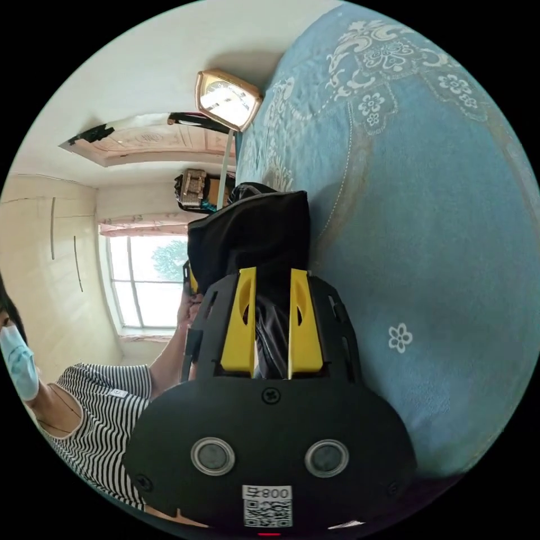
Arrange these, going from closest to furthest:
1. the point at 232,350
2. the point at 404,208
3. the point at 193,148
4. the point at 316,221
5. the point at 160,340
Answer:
the point at 232,350 < the point at 404,208 < the point at 316,221 < the point at 193,148 < the point at 160,340

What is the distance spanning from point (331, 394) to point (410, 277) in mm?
102

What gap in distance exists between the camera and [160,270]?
9.876ft

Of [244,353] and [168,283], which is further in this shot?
[168,283]

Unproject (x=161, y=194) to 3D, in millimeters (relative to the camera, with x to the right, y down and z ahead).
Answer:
(-1963, -1413, 2195)

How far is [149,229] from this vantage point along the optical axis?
2.39m

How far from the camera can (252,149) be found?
0.59m

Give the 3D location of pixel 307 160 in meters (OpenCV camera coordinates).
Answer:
(0.063, -0.196, 0.227)

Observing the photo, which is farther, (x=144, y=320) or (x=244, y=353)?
(x=144, y=320)

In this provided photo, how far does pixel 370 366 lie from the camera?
0.352 feet

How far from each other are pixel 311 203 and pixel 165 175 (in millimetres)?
2794

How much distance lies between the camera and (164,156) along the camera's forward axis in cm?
138.7

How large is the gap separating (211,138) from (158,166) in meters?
1.00

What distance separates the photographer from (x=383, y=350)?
99 millimetres

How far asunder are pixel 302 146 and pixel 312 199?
5.66 inches

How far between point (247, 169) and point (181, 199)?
174.0cm

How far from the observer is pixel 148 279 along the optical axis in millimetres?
2972

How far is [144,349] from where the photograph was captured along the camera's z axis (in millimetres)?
2903

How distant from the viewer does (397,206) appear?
0.329 ft

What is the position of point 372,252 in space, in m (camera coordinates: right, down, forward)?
(0.091, -0.020, 0.125)

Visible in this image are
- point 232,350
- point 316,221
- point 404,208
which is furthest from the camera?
point 316,221

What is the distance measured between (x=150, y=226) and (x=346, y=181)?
10.995 ft
